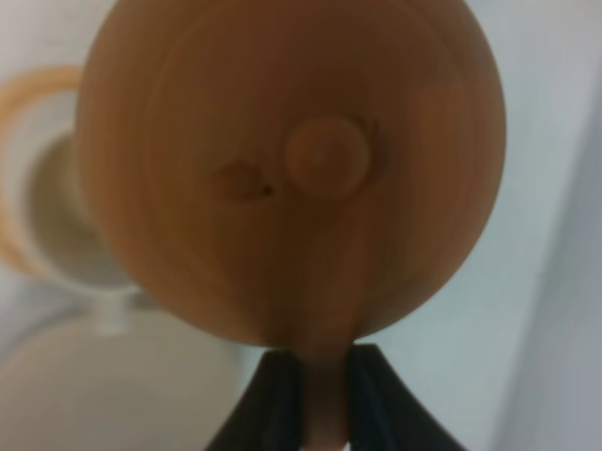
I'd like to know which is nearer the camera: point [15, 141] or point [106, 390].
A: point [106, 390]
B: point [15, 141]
B
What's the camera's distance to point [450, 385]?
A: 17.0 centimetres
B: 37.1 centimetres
B
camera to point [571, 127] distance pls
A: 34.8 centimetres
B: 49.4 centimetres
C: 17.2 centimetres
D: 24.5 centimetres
A
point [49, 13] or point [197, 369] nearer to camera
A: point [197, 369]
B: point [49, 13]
B
